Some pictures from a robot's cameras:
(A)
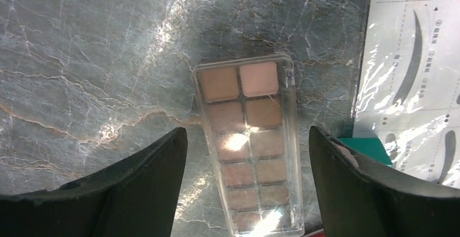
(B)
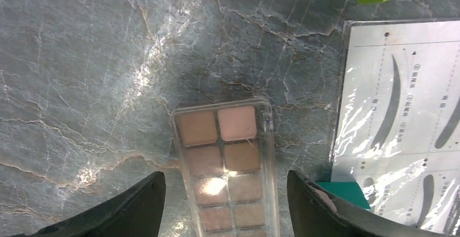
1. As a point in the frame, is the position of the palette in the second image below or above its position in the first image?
Below
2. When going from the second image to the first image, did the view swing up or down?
Down
